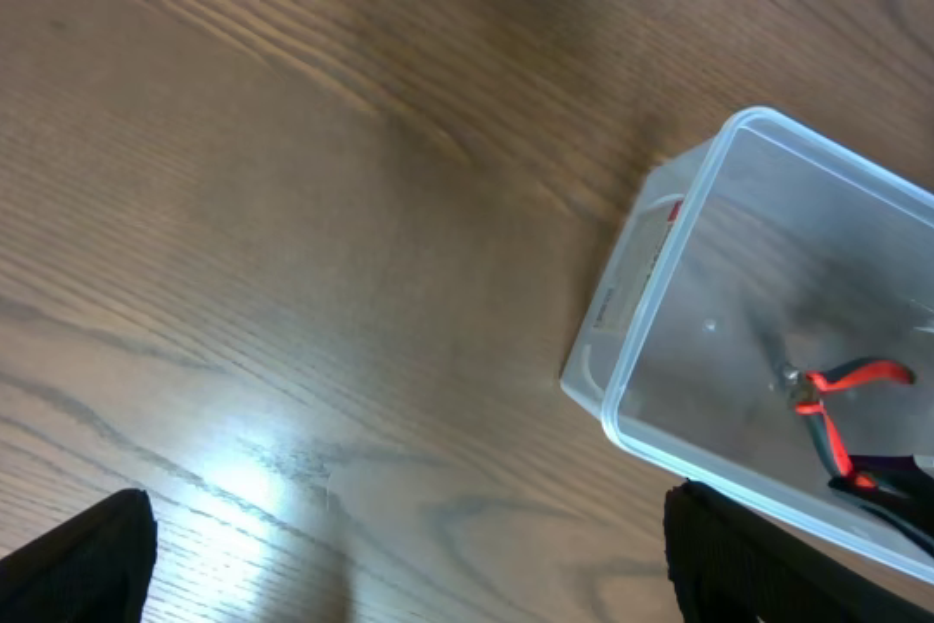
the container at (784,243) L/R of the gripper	Right.
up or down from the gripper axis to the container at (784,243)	Down.
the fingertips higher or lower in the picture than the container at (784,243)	Lower.
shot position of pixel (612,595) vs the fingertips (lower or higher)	Lower.
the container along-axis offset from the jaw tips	11.6in.
